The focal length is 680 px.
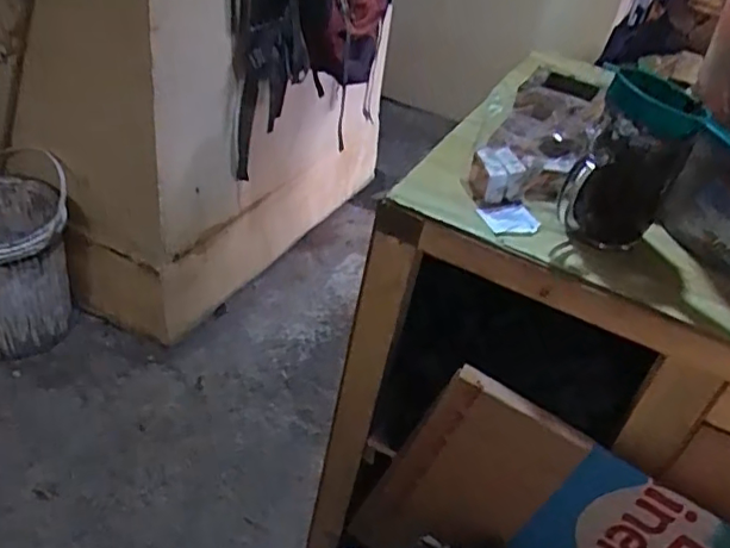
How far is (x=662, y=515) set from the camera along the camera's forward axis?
615mm

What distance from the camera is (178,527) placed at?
4.470 feet

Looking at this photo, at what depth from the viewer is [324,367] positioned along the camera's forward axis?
1736 mm

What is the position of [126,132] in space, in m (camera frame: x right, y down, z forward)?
(-0.447, -0.265, 1.281)

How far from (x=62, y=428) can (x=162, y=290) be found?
0.374 meters

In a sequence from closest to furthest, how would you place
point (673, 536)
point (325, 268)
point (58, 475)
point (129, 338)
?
point (673, 536)
point (58, 475)
point (129, 338)
point (325, 268)

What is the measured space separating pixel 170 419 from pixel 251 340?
314mm

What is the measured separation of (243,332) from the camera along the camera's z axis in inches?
70.50

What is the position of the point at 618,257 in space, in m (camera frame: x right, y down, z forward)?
(0.224, -0.014, 0.603)

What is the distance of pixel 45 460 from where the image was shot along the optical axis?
1426 millimetres

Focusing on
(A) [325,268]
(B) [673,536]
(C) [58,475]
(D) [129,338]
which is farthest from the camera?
(A) [325,268]

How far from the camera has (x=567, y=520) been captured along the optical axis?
65.6 centimetres

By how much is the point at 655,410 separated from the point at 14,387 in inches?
55.28

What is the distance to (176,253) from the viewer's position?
1.602 meters

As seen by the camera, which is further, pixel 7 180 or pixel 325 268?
pixel 325 268

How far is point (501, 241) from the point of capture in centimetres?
60.8

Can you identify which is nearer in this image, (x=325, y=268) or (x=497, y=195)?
(x=497, y=195)

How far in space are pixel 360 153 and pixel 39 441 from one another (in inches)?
55.29

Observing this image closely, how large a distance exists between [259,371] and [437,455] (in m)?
1.065

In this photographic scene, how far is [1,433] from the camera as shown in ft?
4.757

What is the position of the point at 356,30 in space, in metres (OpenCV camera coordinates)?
(-0.019, -0.556, 1.558)

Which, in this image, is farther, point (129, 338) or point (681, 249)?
point (129, 338)

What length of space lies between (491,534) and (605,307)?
28.2 centimetres
